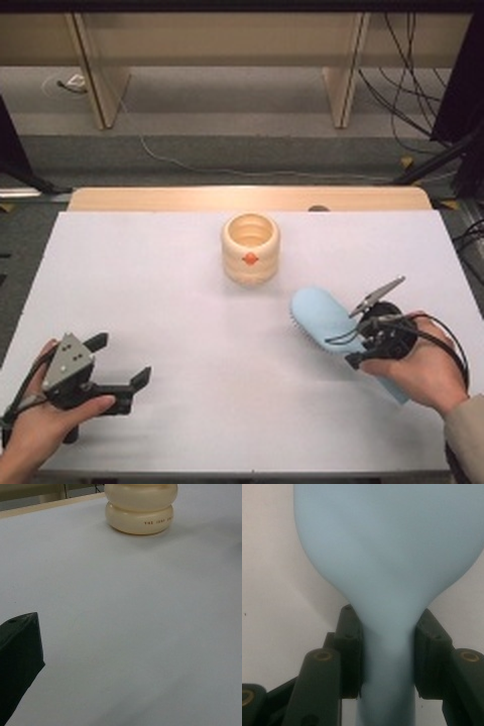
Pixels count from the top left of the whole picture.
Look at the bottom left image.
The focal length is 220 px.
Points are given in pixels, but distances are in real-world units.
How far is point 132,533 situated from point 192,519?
12.8cm

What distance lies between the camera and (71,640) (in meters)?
0.177

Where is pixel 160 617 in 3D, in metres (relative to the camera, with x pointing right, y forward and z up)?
(0.036, 0.198, -0.011)

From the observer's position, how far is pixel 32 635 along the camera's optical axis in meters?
0.085

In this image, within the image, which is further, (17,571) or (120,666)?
(17,571)

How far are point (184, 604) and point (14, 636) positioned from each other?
16.9 centimetres

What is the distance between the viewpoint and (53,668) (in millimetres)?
158

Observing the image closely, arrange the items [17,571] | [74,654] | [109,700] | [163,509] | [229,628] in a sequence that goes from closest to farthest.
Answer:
[109,700]
[74,654]
[229,628]
[17,571]
[163,509]

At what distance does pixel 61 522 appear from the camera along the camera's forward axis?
34.5 centimetres

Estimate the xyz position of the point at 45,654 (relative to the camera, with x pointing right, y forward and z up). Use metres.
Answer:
(-0.056, 0.165, -0.038)

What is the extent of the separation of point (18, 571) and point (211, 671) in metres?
0.219

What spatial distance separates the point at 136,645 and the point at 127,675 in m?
0.027

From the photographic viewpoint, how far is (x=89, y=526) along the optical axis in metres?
0.337

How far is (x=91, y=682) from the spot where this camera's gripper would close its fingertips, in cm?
6.7

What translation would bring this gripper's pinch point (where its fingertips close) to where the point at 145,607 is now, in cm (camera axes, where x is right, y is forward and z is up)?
(1.2, 9.4, 0.5)

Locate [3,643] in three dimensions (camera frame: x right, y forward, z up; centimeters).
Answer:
(-3.6, 6.8, -1.2)

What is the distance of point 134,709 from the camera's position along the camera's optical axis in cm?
13.8

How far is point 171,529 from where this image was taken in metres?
0.336

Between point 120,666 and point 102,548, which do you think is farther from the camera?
point 102,548

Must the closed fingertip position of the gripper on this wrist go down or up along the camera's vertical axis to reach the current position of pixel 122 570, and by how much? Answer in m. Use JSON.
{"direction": "up", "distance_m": 0.048}

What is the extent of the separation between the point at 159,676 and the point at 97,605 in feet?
0.290

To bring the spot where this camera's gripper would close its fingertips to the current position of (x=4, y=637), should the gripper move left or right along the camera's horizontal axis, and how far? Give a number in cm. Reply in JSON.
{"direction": "left", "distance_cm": 4.9}

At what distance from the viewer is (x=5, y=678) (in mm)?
68

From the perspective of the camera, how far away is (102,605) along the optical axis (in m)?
0.208

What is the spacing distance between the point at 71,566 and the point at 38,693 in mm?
152

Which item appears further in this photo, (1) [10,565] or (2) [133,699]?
(1) [10,565]

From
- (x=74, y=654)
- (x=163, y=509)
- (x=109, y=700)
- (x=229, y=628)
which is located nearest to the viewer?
(x=109, y=700)
